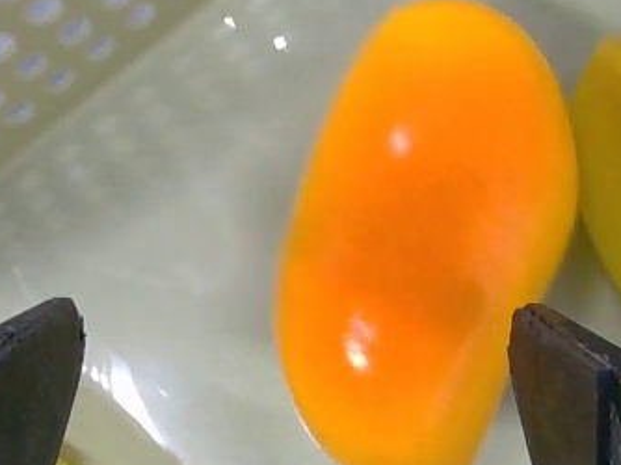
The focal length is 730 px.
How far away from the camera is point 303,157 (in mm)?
218

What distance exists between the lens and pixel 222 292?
22.1 centimetres

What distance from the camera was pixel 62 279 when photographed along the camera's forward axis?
0.227 m

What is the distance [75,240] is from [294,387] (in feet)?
0.290

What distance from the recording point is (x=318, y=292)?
0.578ft

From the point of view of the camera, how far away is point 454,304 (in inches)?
6.57

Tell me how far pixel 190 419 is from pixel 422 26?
0.132m

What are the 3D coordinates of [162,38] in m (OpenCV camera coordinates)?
(-0.044, -0.058, 0.219)

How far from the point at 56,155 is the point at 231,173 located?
0.181 ft

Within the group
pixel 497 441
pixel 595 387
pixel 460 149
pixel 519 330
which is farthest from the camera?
pixel 497 441

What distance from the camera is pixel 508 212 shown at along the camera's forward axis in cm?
16.6

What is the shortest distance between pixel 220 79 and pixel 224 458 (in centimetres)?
11.4

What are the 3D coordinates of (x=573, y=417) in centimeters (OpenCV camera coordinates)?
(4.0, 2.8, 10.9)

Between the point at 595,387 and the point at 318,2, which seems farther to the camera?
the point at 318,2

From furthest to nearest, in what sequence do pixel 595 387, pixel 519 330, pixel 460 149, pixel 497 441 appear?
pixel 497 441
pixel 460 149
pixel 519 330
pixel 595 387

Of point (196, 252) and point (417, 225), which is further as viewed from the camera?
point (196, 252)

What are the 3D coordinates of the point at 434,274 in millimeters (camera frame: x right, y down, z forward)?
(28, 10, 167)

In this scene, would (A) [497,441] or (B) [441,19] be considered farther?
(A) [497,441]

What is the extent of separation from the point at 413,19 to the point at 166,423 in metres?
0.138

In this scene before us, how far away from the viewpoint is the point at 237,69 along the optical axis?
0.220 m

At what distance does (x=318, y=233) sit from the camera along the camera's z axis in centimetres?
17.8

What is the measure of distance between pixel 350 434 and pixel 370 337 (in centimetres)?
2.5

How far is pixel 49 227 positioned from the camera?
0.745ft
